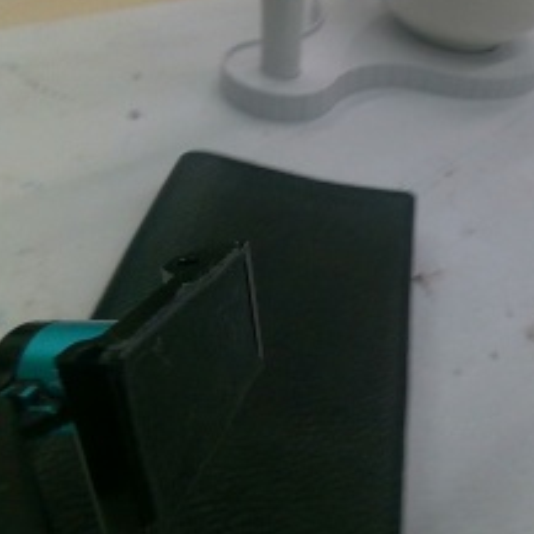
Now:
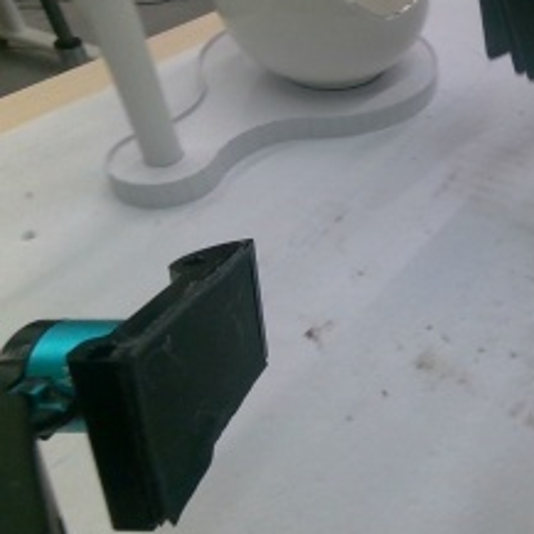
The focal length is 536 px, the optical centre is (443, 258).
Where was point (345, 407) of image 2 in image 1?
[454, 360]
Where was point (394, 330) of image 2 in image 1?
[504, 295]
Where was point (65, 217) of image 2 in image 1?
[171, 106]
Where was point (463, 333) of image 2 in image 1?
out of view
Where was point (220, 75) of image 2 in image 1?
[338, 8]
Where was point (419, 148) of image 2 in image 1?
[528, 127]
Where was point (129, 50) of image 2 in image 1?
out of view
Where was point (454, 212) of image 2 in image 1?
out of view
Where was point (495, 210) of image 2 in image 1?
out of view
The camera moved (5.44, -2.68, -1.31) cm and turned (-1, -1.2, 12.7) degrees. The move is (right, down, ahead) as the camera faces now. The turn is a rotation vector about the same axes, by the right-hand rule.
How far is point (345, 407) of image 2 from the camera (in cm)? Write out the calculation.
Same point in image 1: (454, 360)
Lens distortion: small
Without the rotation = (454, 360) rotated by (1, 1.2, -12.7) degrees = (486, 344)
Parallax in x = 486 − 345 = 141 px
Pixels from centre = 486 − 443 = 43 px
Depth = (focal length × move right − pixels from centre × move ahead) / parallax = (536 × 5.44 − 43 × (-1.31)) / 141 = (2915.84 − (-56.33)) / 141 = 2972.17 / 141 = 21.1 cm
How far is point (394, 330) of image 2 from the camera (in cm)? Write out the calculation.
Same point in image 1: (504, 295)
Lens distortion: small
Without the rotation = (504, 295) rotated by (1, 1.2, -12.7) degrees = (521, 270)
Parallax in x = 521 − 394 = 127 px
Pixels from centre = 521 − 443 = 78 px
Depth = (focal length × move right − pixels from centre × move ahead) / parallax = (536 × 5.44 − 78 × (-1.31)) / 127 = (2915.84 − (-102.18)) / 127 = 3018.02 / 127 = 23.8 cm
